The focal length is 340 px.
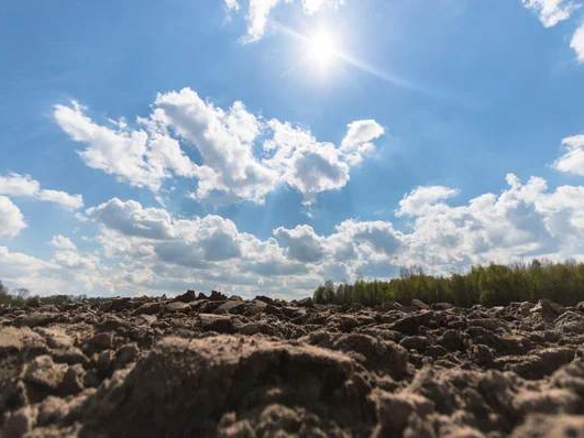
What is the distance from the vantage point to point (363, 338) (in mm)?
2757

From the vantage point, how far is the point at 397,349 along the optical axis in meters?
2.70

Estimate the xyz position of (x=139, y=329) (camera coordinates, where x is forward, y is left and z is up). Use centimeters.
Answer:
(369, 163, -119)

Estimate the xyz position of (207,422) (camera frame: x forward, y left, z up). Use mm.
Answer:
(1933, 475, -1148)

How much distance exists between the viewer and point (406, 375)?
2488 millimetres

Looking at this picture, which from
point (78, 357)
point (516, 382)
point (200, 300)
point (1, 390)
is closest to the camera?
point (516, 382)

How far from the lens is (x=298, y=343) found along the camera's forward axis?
9.11 ft

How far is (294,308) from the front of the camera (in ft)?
20.8

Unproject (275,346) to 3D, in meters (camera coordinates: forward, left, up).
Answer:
(2.54, 0.12, -0.95)

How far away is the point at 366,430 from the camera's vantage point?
71.4 inches

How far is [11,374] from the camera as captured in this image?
98.8 inches

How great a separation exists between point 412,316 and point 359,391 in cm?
234

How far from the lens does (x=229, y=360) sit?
2.23m

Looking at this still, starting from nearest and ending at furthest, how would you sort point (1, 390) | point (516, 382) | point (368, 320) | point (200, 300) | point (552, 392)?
point (552, 392) → point (516, 382) → point (1, 390) → point (368, 320) → point (200, 300)

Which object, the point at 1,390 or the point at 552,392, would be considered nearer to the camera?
the point at 552,392

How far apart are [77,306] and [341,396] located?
287 inches

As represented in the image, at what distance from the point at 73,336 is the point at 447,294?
11.0 metres

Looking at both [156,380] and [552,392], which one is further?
[156,380]

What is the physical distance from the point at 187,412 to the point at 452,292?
11237 mm

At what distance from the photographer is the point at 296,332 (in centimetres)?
395

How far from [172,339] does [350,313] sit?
4.04 metres

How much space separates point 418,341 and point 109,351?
2.80 metres

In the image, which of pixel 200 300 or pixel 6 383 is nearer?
pixel 6 383
